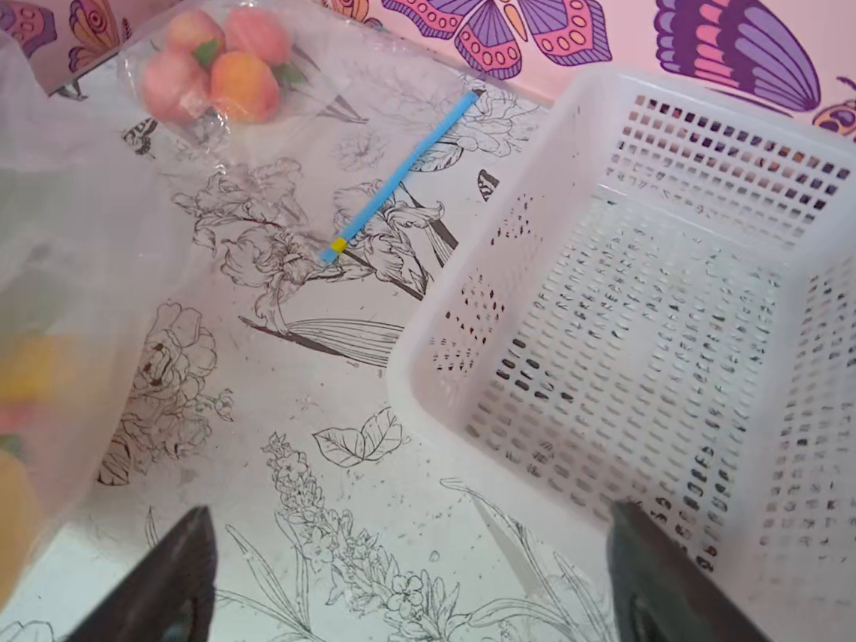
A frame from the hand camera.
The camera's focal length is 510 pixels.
Between the reddish peach @ column 175, row 79 and the white basket @ column 674, row 338, the more distant from the lens is the reddish peach.
